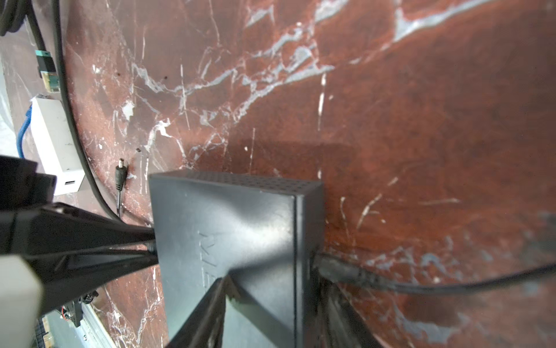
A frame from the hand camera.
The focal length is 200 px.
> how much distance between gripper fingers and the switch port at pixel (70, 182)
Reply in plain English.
The fingertips are 303mm from the switch port at pixel (70, 182).
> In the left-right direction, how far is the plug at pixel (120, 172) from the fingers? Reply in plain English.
Roughly 139mm to the left for the plug at pixel (120, 172).
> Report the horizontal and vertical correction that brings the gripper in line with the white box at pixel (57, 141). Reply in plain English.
Go 256mm to the left and 15mm up.
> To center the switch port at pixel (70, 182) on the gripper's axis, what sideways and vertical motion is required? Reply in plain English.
The in-plane displacement from the gripper axis to the switch port at pixel (70, 182) amounts to 255mm to the left and 33mm down.
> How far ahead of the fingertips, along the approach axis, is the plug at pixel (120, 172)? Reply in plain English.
Estimated 105mm.
